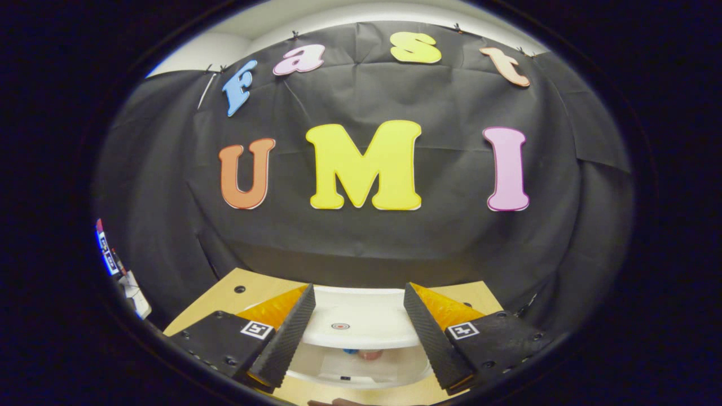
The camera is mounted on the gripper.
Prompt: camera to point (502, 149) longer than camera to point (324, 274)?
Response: nope

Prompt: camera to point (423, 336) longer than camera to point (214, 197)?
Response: nope

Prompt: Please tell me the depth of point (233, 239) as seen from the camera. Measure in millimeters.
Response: ~654 millimeters

